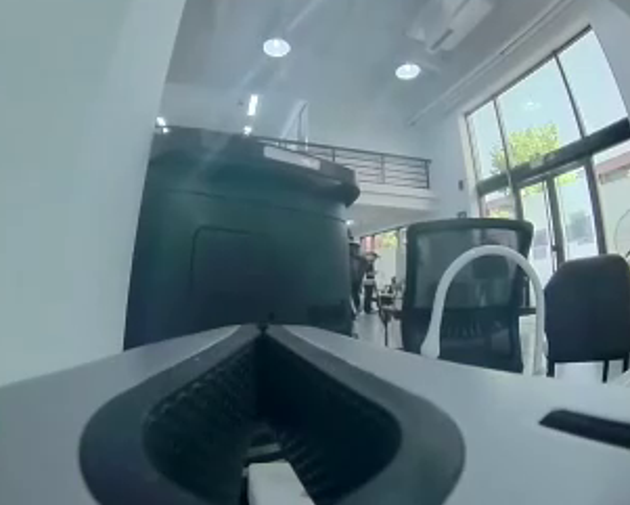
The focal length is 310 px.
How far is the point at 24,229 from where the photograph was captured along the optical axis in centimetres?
21.1

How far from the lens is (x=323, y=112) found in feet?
22.19

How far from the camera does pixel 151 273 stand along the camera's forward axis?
1.679ft

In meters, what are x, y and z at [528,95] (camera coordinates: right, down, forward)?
(4.313, -2.806, 5.164)

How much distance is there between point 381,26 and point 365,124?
8.348ft

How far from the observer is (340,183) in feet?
2.21

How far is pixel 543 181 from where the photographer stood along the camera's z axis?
5176mm

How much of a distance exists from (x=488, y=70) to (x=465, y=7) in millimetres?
1607

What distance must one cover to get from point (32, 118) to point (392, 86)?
7.36m

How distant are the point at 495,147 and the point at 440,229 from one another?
653.4cm

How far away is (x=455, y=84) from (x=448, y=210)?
9.358 feet

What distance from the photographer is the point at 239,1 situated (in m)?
4.30

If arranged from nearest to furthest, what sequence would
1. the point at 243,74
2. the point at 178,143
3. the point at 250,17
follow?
the point at 178,143 → the point at 250,17 → the point at 243,74

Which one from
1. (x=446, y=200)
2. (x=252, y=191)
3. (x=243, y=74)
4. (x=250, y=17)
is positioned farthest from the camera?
(x=446, y=200)

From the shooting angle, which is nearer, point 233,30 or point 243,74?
point 233,30

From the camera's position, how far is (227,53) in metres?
5.34

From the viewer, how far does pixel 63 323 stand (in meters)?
0.25

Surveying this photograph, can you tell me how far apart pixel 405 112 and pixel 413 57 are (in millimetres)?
1797

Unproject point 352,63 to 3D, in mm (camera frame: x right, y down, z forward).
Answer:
(877, -3816, 5718)

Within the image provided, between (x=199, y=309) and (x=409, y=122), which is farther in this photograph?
(x=409, y=122)

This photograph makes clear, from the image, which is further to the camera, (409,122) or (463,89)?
(409,122)

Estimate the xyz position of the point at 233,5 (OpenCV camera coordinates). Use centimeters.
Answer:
(-139.6, -439.3, 437.6)

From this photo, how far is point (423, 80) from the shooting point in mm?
6071
